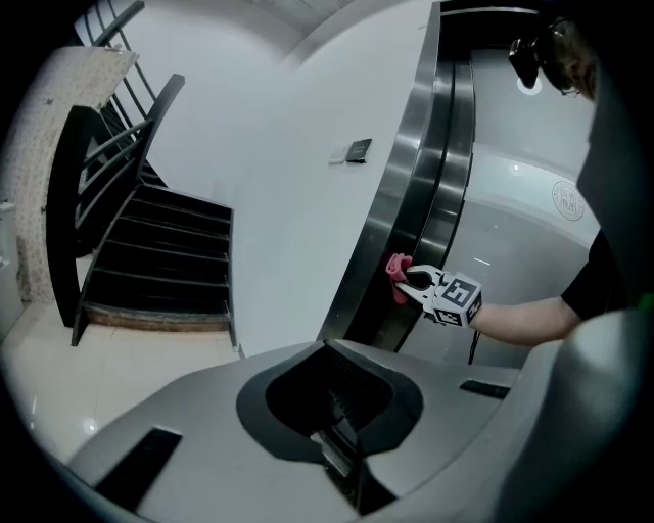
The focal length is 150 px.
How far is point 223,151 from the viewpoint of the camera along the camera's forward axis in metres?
2.022

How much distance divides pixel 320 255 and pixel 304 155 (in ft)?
1.899

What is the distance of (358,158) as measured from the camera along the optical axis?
46.4 centimetres

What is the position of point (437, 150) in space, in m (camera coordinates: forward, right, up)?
(0.384, 0.361, 0.355)

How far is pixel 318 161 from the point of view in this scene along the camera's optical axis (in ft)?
2.067

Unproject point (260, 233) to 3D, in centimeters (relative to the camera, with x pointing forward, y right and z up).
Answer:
(94.5, -43.4, 16.3)

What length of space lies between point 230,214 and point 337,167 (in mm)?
1737

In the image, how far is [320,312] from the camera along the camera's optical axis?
1.623 feet

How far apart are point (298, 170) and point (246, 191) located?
933 mm

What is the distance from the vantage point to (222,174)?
7.061ft

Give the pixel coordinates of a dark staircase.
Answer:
(153, 231)

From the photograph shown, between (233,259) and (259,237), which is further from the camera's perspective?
(233,259)

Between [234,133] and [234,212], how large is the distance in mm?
1629

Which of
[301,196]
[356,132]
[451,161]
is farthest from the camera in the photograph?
[301,196]

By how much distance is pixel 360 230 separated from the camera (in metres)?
0.432

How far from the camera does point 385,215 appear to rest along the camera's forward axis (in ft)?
1.119

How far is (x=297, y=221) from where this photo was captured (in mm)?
663

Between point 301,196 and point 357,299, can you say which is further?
point 301,196
